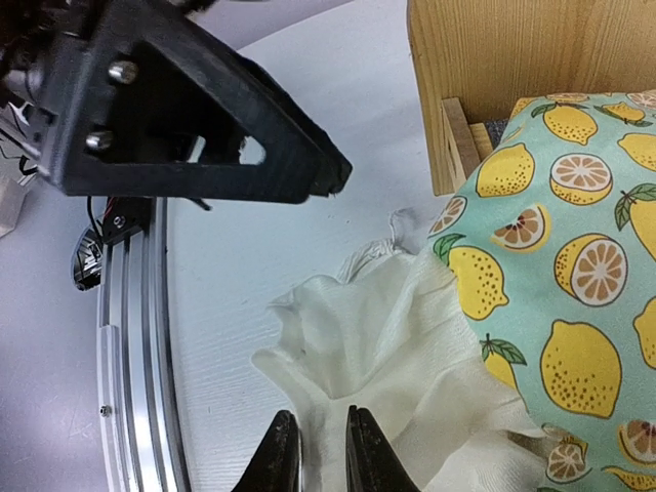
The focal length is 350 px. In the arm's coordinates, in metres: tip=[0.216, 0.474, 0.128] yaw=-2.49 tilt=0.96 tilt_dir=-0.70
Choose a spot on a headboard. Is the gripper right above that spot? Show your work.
Headboard: at (488, 53)
Spot straight below the gripper: (385, 415)
Gap right in the picture ≈ 0.081 m
Gap up in the picture ≈ 0.138 m
Picture right, in the arm's axes = (cos(yaw), sin(yaw)) = (cos(-2.49), sin(-2.49)) = (-0.795, -0.606)
Picture up, in the arm's axes = (-sin(yaw), cos(yaw)) = (0.606, -0.795)
Move = gap right × picture right + gap up × picture up = 0.081 × (-0.795, -0.606) + 0.138 × (0.606, -0.795) = (0.019, -0.159) m
Target = tip + move = (0.216, 0.474) + (0.019, -0.159) = (0.235, 0.315) m
Length of the move = √(0.019² + (-0.159)²) = 0.160 m
Lined up (within 0.02 m)? 0.160 ≥ 0.02, so no
